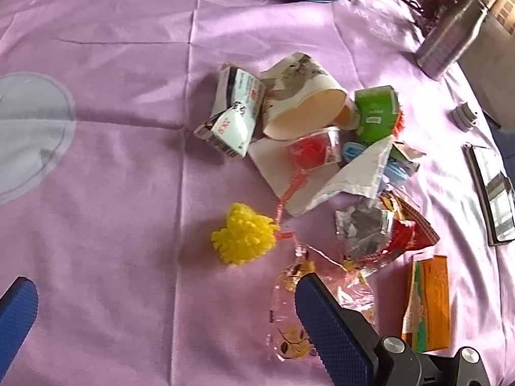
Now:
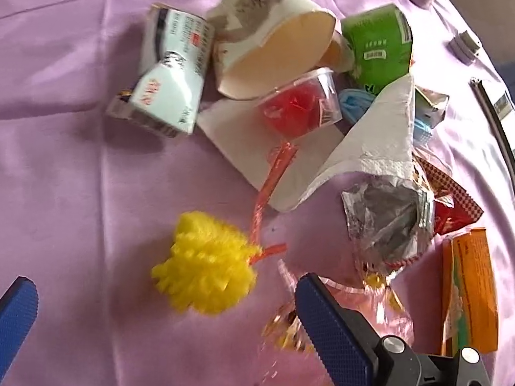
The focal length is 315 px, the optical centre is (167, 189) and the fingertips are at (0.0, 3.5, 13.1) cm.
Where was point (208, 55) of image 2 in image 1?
[259, 106]
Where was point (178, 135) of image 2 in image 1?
[235, 156]
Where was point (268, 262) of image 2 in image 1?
[282, 245]
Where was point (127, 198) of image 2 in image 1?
[197, 191]
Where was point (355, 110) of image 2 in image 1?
[353, 157]
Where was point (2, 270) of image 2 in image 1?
[103, 226]
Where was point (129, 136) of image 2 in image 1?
[202, 151]
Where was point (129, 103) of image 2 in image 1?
[210, 131]
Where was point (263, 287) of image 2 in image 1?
[277, 262]
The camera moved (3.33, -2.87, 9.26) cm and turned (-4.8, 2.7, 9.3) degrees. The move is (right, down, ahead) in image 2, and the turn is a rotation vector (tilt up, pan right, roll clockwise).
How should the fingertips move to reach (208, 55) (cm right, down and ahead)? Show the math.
In image 1: (259, 106)
Lens distortion: too large to triangulate
Depth by eye ≈ 19.2 cm
Right of the camera ≈ 2.6 cm
Down from the camera ≈ -8.7 cm
Offset = (right, down, depth) − fingertips = (2.6, -8.7, 19.2) − (0.0, 3.5, 13.1) = (2.6, -12.2, 6.1) cm
Would the fingertips close on that exact spot? no
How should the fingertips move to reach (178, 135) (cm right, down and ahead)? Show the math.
In image 1: (235, 156)
Lens distortion: too large to triangulate
Depth by eye ≈ 17.2 cm
Right of the camera = (x − centre x) × depth ÷ focal length = (178 − 167) × 17.2 ÷ 315 = 0.6 cm
Down from the camera = (y − centre y) × depth ÷ focal length = (135 − 189) × 17.2 ÷ 315 = -2.9 cm
Offset = (right, down, depth) − fingertips = (0.6, -2.9, 17.2) − (0.0, 3.5, 13.1) = (0.6, -6.4, 4.1) cm
Would the fingertips close on that exact spot? no
